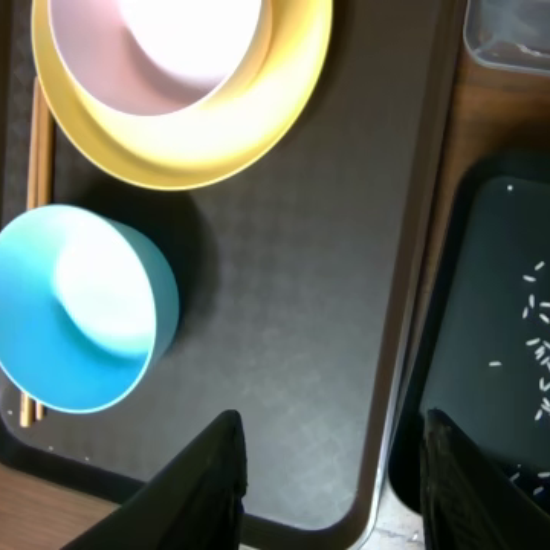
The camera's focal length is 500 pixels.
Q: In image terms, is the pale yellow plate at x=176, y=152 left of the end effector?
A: yes
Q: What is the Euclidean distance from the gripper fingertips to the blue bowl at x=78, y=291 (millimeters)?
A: 286
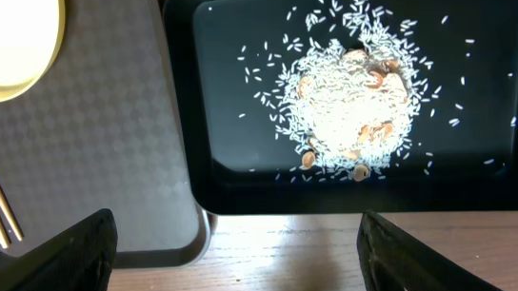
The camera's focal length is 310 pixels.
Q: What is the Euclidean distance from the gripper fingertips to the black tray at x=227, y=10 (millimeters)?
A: 207
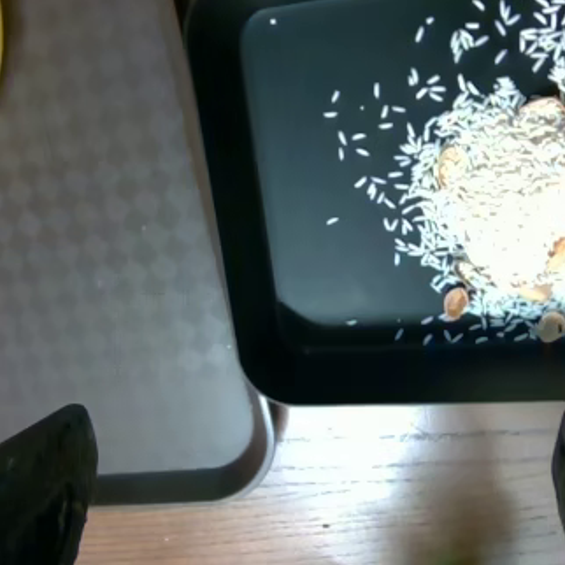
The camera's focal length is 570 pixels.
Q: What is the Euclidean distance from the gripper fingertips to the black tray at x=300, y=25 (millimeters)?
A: 209
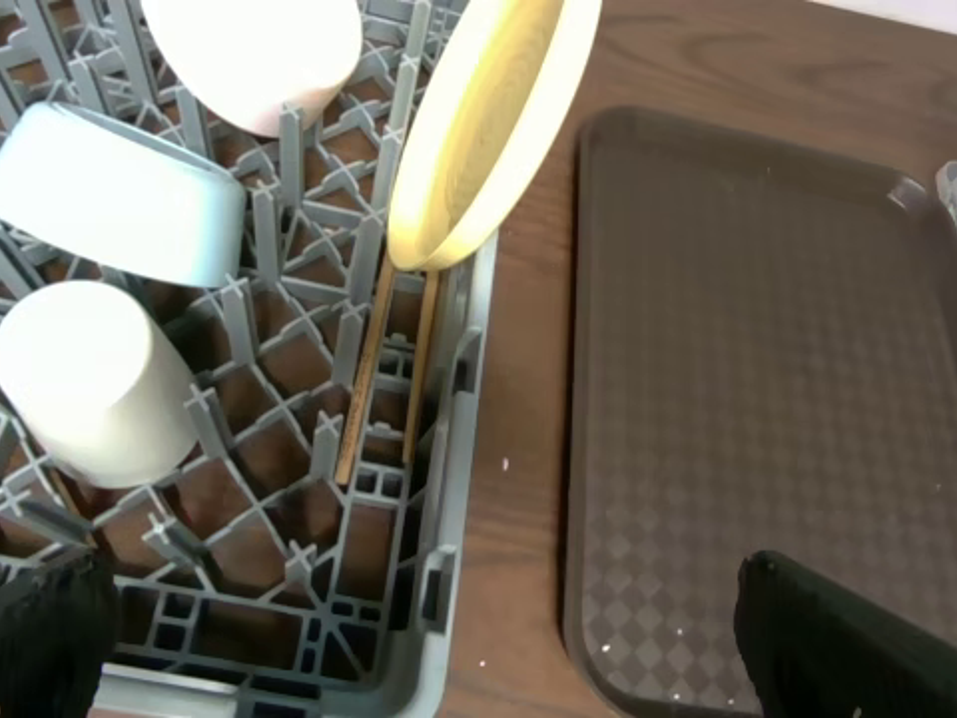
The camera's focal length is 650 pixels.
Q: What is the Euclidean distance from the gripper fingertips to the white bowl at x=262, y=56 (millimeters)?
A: 290
